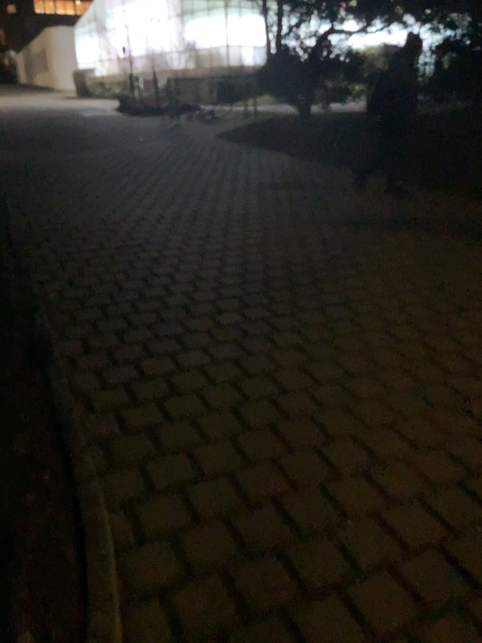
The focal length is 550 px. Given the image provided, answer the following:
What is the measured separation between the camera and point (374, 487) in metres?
2.08

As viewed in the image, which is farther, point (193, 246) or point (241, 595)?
point (193, 246)

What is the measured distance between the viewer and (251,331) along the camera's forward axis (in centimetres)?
326

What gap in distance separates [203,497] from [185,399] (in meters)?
0.67

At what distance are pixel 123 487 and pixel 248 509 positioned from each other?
48 centimetres

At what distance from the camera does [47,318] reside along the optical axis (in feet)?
11.0

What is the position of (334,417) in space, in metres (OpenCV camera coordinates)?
(0.43, 0.47, 2.50)

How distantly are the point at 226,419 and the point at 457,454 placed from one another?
990mm

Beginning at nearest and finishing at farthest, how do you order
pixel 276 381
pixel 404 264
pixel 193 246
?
pixel 276 381, pixel 404 264, pixel 193 246

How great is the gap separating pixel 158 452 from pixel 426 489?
1.06m

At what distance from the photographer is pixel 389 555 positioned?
1790 millimetres

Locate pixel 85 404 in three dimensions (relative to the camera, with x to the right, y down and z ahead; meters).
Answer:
(-0.71, 0.41, 2.51)

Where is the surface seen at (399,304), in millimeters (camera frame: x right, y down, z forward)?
(1077, -71, 3689)

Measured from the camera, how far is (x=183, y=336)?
10.5ft

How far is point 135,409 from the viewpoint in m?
2.51

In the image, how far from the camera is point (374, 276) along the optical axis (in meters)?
4.16

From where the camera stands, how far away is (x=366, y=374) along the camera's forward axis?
9.33 ft

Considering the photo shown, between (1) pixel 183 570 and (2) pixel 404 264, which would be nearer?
(1) pixel 183 570

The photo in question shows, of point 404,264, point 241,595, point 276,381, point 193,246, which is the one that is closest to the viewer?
point 241,595

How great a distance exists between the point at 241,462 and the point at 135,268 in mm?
2383

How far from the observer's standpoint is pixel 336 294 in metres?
3.82

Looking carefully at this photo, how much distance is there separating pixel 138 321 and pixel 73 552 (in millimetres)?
1799

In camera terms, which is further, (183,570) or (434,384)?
(434,384)
